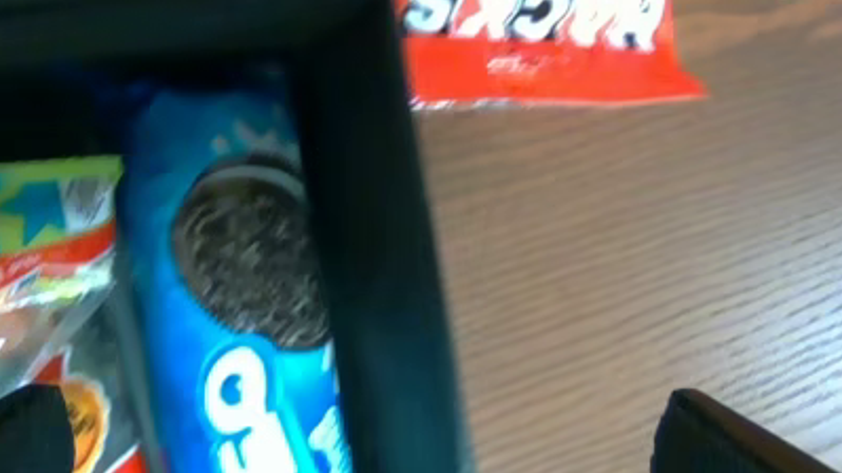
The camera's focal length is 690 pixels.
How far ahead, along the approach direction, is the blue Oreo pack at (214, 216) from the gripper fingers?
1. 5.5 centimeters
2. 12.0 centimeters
1
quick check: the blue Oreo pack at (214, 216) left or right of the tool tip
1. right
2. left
2
